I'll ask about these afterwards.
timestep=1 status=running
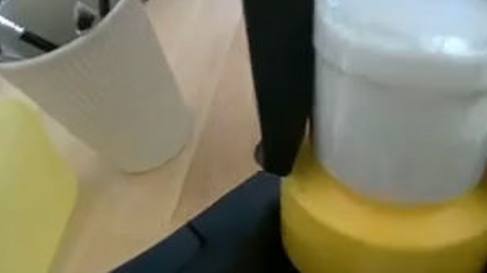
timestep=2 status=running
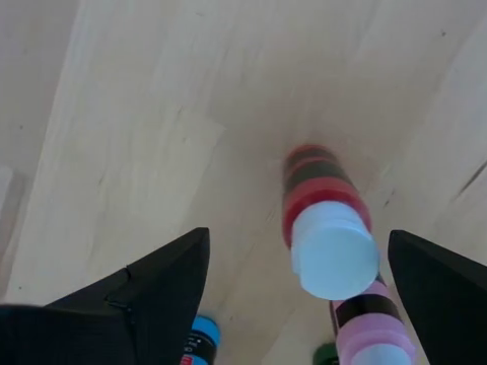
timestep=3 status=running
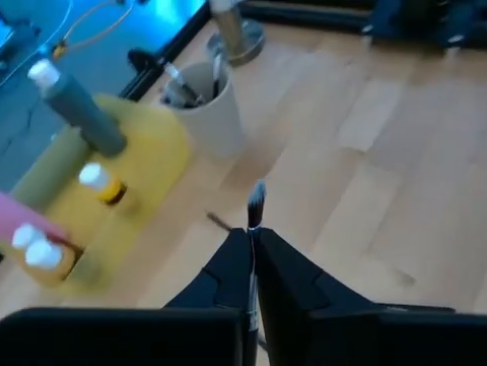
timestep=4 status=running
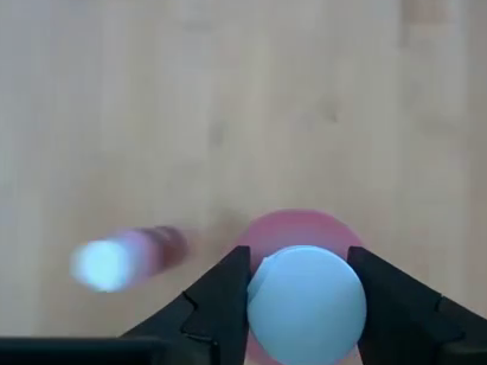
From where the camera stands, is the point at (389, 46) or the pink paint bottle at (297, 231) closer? The closer one is the pink paint bottle at (297, 231).
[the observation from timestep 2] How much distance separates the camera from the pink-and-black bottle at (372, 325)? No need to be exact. 14 cm or so.
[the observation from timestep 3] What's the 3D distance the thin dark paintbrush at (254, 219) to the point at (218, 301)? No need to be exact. Around 4 cm, point to point.
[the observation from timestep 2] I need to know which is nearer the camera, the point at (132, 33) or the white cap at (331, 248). The closer one is the white cap at (331, 248).
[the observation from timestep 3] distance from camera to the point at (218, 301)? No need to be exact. 6 cm or so.
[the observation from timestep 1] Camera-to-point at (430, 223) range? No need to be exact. Around 7 cm.
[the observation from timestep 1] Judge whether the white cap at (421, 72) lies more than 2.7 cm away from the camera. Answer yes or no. Yes.
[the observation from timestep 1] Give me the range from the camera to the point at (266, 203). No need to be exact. Estimated at 8 cm.
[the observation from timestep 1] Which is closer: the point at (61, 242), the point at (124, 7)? the point at (124, 7)
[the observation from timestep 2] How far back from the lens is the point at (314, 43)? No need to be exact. Approximately 17 cm.
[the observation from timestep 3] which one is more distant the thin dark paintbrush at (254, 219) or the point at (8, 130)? I'd go with the point at (8, 130).
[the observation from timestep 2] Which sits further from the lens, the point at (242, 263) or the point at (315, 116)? My answer is the point at (242, 263).
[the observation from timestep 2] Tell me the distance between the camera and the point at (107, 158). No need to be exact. Roughly 20 cm from the viewpoint.
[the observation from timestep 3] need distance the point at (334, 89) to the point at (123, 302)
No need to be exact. Roughly 38 cm in a straight line.
